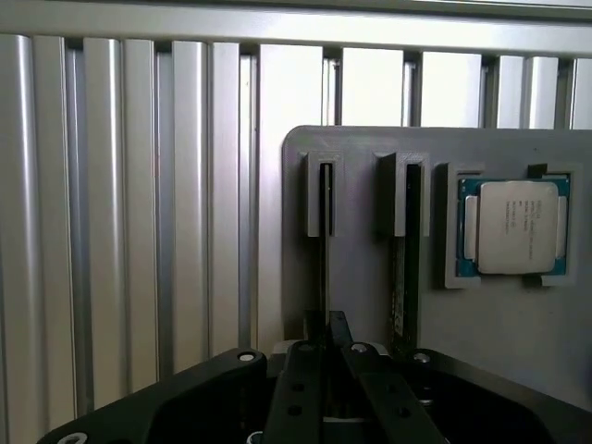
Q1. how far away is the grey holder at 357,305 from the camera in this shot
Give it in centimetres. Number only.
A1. 17.3

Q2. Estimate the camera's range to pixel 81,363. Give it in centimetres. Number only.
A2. 17.5

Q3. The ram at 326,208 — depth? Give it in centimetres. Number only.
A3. 14.5

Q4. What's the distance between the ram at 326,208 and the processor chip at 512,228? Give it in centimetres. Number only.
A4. 8.7

